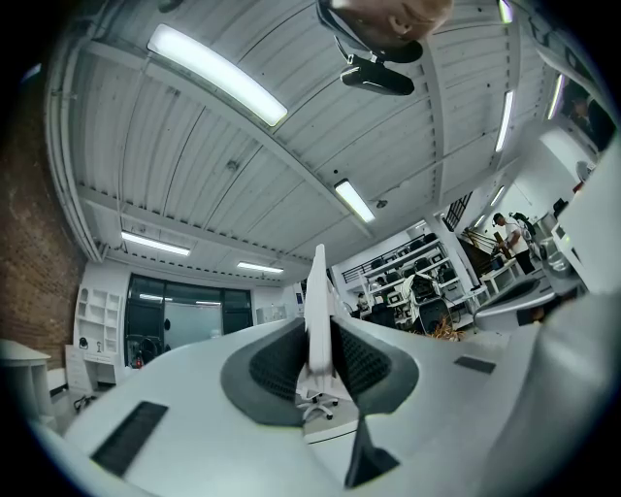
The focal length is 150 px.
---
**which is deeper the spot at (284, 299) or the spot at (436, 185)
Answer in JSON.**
{"result": "spot at (284, 299)"}

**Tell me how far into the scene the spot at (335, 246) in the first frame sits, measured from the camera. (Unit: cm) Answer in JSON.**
{"result_cm": 374}

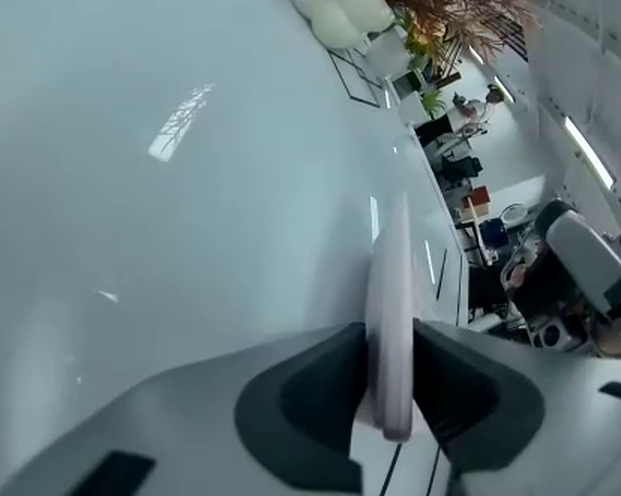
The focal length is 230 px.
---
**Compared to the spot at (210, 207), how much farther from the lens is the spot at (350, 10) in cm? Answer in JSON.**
{"result_cm": 5}

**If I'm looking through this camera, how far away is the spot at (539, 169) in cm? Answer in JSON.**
{"result_cm": 276}

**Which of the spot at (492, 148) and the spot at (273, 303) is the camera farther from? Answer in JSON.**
{"result": "spot at (492, 148)"}

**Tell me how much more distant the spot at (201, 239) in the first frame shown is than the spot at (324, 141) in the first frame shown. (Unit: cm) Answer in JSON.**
{"result_cm": 59}

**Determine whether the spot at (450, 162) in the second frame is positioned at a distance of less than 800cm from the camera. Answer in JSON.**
{"result": true}

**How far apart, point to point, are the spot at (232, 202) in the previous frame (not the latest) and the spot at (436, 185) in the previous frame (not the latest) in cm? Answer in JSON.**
{"result_cm": 374}

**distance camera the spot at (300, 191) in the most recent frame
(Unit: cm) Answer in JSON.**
{"result_cm": 13}

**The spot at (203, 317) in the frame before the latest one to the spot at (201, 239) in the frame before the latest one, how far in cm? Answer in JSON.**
{"result_cm": 239}

